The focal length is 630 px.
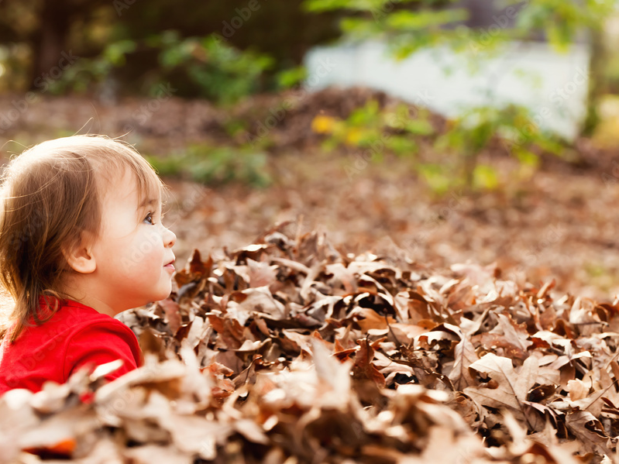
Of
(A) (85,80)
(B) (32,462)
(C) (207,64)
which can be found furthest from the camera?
(C) (207,64)

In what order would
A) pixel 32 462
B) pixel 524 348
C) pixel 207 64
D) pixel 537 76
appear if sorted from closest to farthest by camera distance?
pixel 32 462 < pixel 524 348 < pixel 537 76 < pixel 207 64

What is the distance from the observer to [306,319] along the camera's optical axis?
221 centimetres

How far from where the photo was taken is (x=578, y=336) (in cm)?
229

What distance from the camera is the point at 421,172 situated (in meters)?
9.09

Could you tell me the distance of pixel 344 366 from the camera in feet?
3.78

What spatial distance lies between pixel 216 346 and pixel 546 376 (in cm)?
103

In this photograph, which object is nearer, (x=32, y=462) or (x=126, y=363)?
(x=32, y=462)

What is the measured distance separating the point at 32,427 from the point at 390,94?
1700cm

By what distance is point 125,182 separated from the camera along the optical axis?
5.95 ft

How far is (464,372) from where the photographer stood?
1.79 metres

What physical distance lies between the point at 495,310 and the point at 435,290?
0.30 metres

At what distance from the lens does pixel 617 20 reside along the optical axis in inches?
754

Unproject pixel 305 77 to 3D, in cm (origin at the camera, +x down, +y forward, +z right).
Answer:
(-189, 773, -5)

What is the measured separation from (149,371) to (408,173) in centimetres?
1091

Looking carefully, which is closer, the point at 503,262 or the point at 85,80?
the point at 503,262

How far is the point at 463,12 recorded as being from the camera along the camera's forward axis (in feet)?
27.6

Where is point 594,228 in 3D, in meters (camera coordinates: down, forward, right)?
(-0.05, 8.73, 4.00)

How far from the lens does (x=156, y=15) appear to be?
64.0 ft

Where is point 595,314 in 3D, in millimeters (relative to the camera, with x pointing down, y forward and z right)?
(323, 2446, 1125)

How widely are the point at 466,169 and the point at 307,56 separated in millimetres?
12066

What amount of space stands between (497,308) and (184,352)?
138 cm

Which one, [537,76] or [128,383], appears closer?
[128,383]
